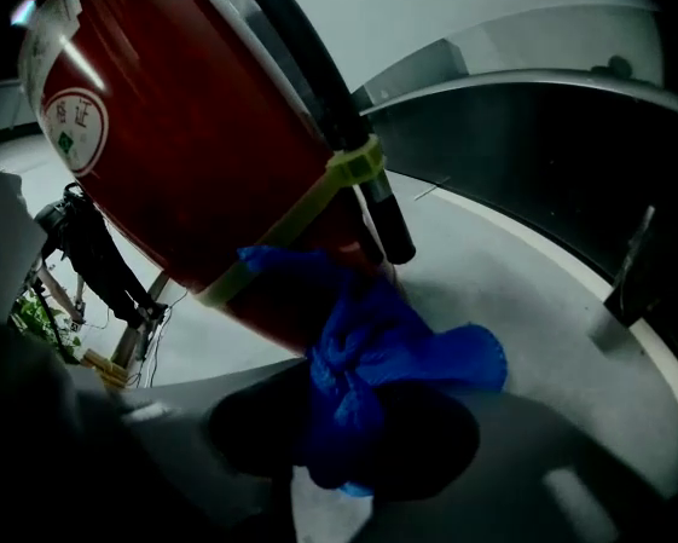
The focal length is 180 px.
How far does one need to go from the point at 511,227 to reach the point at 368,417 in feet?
0.832

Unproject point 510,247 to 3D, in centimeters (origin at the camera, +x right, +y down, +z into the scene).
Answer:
(19.4, -2.8, 15.8)

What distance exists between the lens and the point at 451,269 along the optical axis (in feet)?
0.609

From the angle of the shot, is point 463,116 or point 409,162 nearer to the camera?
point 463,116

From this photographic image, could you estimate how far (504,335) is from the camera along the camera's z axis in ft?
0.387

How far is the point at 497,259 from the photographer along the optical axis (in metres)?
0.160

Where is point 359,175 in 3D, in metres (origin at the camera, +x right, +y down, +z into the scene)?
(0.009, -0.042, 0.075)

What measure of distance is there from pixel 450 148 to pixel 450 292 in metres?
0.210

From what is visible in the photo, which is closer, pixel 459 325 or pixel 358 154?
pixel 358 154

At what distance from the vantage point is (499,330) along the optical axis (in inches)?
4.83

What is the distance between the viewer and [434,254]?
0.691 ft

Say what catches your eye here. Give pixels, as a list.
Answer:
- bunched blue cloth (382, 350)
- black hose (322, 84)
- pale band (309, 211)

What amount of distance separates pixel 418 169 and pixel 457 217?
0.520ft

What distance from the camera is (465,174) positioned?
0.699 feet

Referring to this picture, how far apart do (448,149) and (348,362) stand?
30.1 cm

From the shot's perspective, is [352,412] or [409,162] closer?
[352,412]

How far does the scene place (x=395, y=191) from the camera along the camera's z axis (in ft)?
1.179

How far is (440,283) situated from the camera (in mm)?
183
